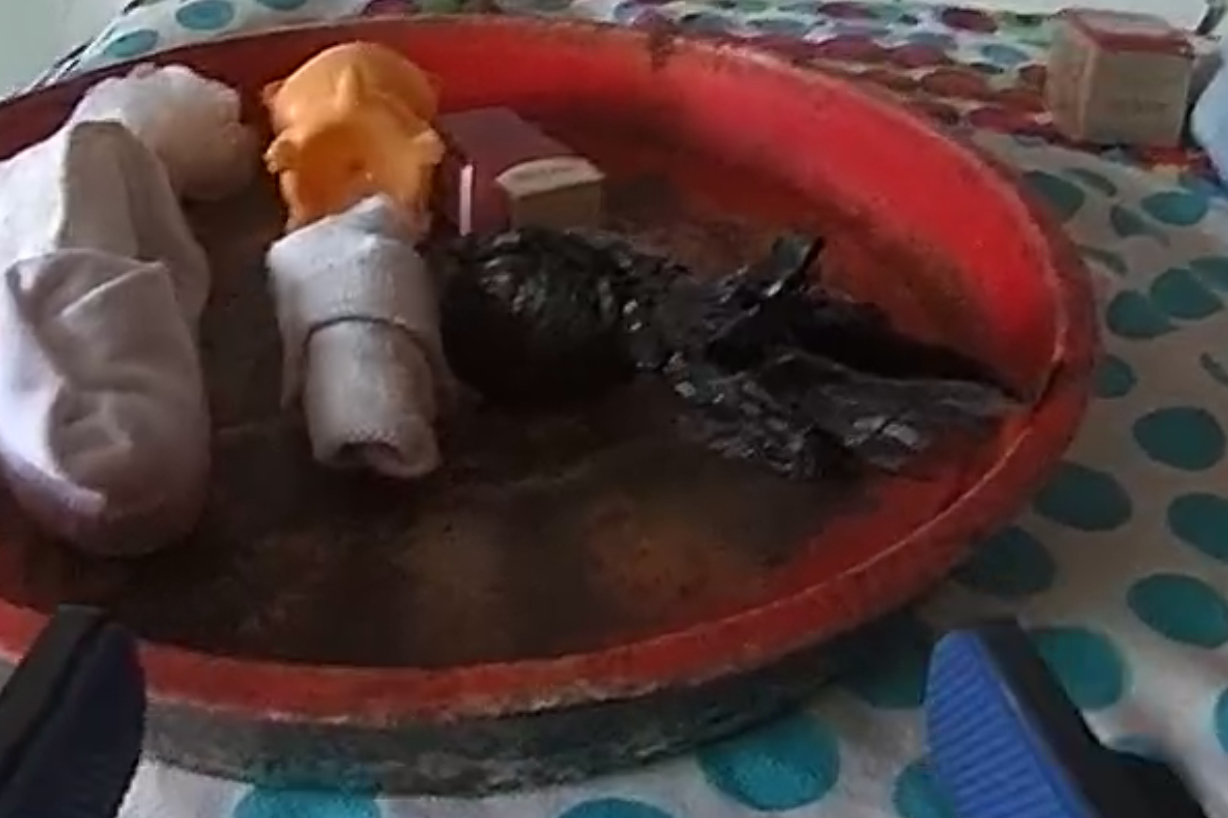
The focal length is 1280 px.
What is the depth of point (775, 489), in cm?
27.8
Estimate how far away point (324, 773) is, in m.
0.20
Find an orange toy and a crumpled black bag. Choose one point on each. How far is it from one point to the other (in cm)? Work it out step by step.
Orange toy: at (351, 131), depth ≈ 36.3 cm
Crumpled black bag: at (698, 328), depth ≈ 25.1 cm
Gap in the image plane ≈ 10.0 cm
Depth gap = 36.3 − 25.1 = 11.2 cm
Total distance = √(gap in the image plane² + depth gap²) = √(10.0² + 11.2²) = 15.0 cm
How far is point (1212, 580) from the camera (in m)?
0.24
